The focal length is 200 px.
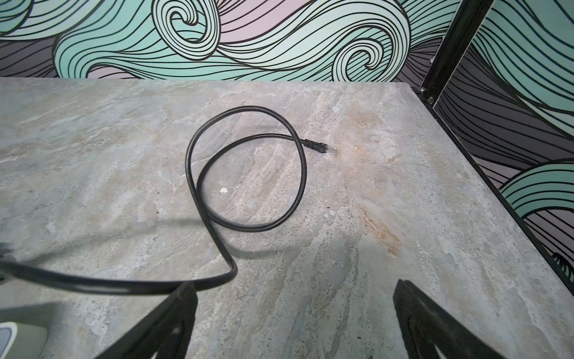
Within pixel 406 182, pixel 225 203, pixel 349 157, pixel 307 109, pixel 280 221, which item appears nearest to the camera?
pixel 280 221

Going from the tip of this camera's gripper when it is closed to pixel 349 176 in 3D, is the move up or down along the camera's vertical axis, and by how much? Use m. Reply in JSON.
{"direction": "up", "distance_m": 0.051}

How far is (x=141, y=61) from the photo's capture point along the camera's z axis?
391 mm

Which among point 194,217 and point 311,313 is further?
point 194,217

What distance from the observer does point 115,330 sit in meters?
0.147

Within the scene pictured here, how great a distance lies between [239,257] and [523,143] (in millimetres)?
379

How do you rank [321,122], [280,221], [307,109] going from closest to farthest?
[280,221] → [321,122] → [307,109]

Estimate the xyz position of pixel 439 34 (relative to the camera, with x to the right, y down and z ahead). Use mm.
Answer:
(264, -244, 371)

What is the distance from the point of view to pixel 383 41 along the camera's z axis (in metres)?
0.379

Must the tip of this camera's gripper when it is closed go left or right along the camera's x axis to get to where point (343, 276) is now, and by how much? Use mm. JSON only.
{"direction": "right", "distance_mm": 42}

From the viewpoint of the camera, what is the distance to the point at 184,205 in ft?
0.706

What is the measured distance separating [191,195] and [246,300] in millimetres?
121

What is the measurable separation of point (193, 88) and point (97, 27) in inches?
7.40

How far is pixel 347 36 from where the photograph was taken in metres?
0.372

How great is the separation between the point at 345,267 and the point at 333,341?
52mm

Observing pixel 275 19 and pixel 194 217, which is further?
pixel 275 19

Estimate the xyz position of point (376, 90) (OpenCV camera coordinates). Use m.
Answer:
(0.152, -0.151, 0.381)

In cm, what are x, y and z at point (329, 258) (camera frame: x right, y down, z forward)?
(3.1, 7.0, 18.4)

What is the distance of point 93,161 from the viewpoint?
251mm

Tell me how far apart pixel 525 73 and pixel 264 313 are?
0.414 m

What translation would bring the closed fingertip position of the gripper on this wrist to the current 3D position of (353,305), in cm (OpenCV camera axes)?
(4.7, 4.6, 6.7)

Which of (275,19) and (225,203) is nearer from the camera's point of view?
(225,203)

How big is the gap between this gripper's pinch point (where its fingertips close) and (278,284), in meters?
0.084

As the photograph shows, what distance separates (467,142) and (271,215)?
0.361 metres

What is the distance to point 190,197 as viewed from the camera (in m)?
0.222

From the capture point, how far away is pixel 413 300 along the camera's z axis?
2.78 inches

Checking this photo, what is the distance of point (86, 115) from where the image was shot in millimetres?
310
